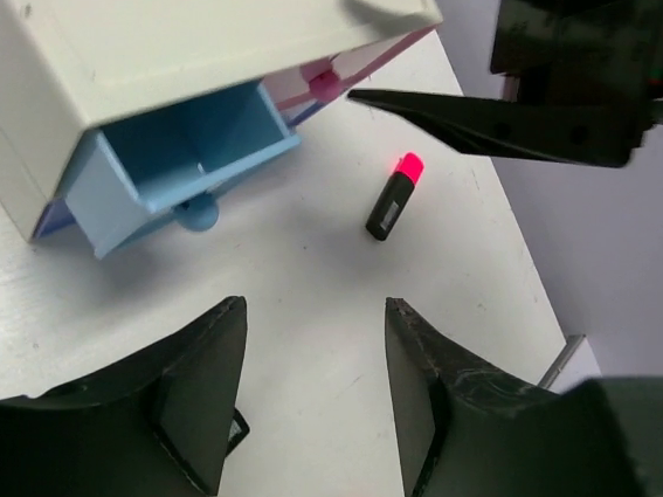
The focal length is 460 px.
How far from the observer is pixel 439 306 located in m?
0.47

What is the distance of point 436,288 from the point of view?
473mm

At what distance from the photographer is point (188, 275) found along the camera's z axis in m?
0.31

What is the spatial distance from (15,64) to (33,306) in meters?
0.16

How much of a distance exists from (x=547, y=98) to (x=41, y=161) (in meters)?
0.21

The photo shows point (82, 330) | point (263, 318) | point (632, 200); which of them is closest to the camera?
point (82, 330)

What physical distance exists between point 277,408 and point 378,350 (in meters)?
0.11

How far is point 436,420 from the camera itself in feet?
0.23

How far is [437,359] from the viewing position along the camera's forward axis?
0.09 metres

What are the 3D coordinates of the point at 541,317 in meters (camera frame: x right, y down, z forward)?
(0.273, 0.090, 0.591)

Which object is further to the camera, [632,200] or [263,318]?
[632,200]

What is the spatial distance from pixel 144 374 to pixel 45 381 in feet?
0.70

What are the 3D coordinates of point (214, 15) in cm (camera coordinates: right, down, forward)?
(-4.5, -9.0, 17.7)

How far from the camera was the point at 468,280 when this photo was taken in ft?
1.67

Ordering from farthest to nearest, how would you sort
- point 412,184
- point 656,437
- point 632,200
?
point 632,200 → point 412,184 → point 656,437

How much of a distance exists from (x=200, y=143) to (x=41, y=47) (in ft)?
0.32

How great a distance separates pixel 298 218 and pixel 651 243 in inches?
17.82

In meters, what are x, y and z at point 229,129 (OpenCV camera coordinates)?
(-0.047, -0.055, 0.212)

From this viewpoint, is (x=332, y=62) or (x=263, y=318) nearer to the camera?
(x=332, y=62)

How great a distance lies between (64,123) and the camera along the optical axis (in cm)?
14.5

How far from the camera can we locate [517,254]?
1.929 feet

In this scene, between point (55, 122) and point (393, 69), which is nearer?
point (55, 122)

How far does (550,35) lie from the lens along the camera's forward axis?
0.21 meters
